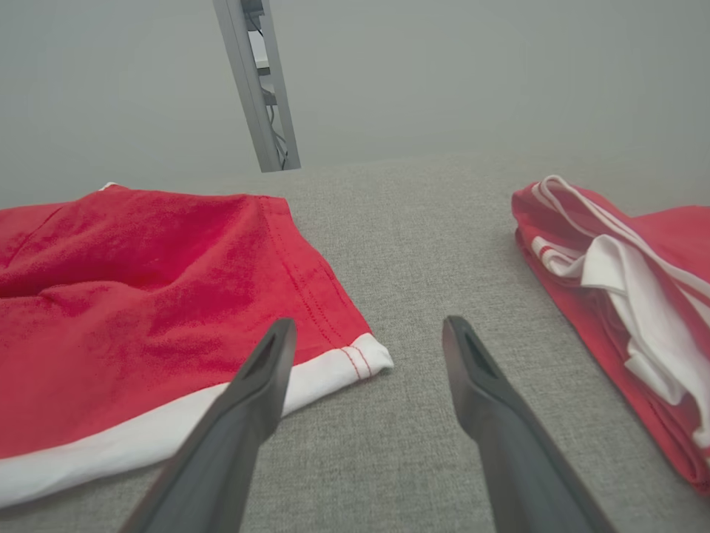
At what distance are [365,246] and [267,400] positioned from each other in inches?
5.84

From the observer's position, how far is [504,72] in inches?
23.28

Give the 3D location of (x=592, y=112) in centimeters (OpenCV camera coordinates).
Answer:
(40.7, -26.4, 62.9)

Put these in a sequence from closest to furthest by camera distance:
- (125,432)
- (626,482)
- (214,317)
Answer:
1. (626,482)
2. (125,432)
3. (214,317)

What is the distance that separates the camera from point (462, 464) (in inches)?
4.54

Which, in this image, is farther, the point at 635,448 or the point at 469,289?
the point at 469,289

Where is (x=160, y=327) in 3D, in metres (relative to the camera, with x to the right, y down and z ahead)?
(-0.083, 0.026, 0.155)

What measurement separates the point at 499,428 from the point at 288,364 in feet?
0.176

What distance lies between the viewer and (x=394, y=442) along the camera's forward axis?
0.124m

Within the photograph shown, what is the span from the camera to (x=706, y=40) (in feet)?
1.875

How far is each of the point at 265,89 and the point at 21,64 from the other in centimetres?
34.6

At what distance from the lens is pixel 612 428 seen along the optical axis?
11.9 cm

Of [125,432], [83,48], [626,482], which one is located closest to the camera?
[626,482]

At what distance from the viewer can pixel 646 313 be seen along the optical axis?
13.4cm

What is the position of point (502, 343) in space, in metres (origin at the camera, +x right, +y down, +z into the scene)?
(0.063, 0.033, 0.153)

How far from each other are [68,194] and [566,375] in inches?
30.58

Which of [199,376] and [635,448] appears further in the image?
[199,376]

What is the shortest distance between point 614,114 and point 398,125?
37.8 cm

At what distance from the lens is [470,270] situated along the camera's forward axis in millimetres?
193

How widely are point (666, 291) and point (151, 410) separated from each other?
21.0 cm

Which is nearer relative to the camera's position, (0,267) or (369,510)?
(369,510)

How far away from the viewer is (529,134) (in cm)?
64.5

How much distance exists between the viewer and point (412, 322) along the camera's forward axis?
0.167m
